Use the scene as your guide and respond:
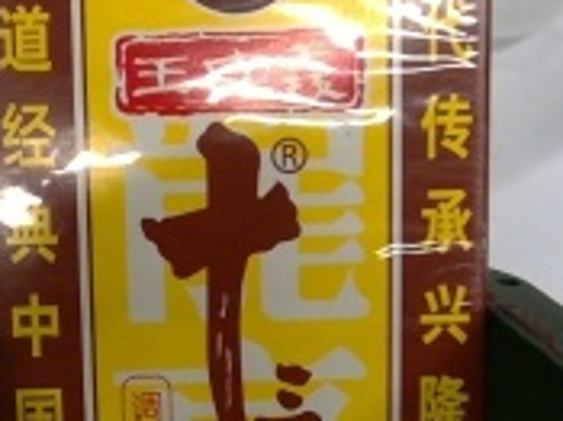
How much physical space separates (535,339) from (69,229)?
5.1 centimetres

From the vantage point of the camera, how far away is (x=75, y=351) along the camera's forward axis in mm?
75

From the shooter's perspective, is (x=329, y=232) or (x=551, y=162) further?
(x=551, y=162)

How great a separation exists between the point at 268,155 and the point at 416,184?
0.65 inches

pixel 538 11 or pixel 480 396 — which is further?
pixel 538 11

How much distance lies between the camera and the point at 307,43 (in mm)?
77

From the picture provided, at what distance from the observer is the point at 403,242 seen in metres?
0.08

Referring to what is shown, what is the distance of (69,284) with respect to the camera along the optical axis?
0.247 feet

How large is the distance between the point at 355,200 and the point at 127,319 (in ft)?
0.09

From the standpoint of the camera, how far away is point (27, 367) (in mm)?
74

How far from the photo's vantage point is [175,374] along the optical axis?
77 millimetres

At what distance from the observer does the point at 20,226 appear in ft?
0.24

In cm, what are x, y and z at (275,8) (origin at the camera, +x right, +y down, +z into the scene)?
(-0.1, -2.1, 7.7)

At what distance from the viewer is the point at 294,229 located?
0.08 metres

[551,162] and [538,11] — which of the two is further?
[538,11]

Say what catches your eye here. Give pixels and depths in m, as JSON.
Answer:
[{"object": "packet", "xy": [233, 268], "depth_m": 0.077}]

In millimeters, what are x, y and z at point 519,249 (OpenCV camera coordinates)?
(53, 9, 171)
